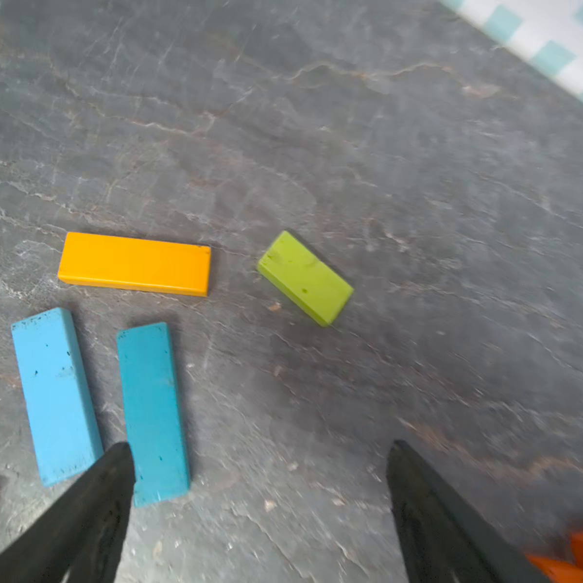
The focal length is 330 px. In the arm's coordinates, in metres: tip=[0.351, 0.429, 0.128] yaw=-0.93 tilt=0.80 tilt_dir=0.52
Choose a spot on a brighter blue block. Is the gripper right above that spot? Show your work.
Brighter blue block: pixel (60, 407)
Going straight down, the gripper lands at: (239, 433)
Offset right in the image ≈ -0.102 m
Offset up in the image ≈ 0.012 m
Image right, in the arm's axes = (cos(yaw), sin(yaw)) = (cos(-0.93), sin(-0.93)) = (0.598, -0.802)
Image up, in the arm's axes = (-sin(yaw), cos(yaw)) = (0.802, 0.598)
Move = offset right · image right + offset up · image up = -0.102 · (0.598, -0.802) + 0.012 · (0.802, 0.598) = (-0.051, 0.089) m
Goal = tip + move = (0.351, 0.429) + (-0.051, 0.089) = (0.300, 0.518) m
Length of the move = √((-0.051)² + 0.089²) = 0.103 m
Lined up (within 0.02 m)? 0.103 ≥ 0.02, so no
